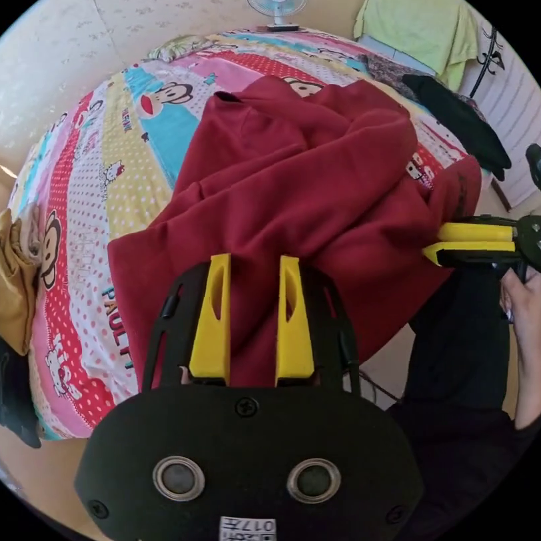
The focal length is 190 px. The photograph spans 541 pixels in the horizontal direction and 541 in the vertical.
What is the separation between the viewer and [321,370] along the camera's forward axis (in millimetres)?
66

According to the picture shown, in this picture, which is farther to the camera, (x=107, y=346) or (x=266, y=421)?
(x=107, y=346)

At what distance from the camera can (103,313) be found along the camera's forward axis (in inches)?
6.72

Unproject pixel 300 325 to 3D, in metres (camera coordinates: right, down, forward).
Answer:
(0.013, 0.024, 0.081)

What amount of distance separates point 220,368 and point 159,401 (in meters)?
0.03

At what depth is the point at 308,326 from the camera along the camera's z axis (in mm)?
81

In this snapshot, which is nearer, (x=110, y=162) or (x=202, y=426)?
(x=202, y=426)

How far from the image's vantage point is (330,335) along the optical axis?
0.08 metres

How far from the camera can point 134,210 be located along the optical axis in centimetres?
21.4

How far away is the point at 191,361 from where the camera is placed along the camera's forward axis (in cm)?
6.3

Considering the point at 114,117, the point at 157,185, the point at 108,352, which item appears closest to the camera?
the point at 108,352

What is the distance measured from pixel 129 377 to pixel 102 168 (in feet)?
1.25

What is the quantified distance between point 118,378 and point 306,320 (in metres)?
0.23

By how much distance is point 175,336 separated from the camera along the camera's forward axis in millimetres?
70

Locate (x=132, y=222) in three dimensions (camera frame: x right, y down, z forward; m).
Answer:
(-0.188, -0.065, 0.209)

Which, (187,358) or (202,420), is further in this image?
(187,358)

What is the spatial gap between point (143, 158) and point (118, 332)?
28.7 cm

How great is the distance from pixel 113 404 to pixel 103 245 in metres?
0.22

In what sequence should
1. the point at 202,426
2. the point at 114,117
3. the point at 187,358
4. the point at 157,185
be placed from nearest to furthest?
the point at 202,426 → the point at 187,358 → the point at 157,185 → the point at 114,117

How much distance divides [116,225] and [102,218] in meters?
0.04

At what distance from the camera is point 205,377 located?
6.1cm

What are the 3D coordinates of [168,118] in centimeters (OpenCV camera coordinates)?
(-21.3, -32.8, 28.5)

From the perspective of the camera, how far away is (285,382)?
2.52 inches
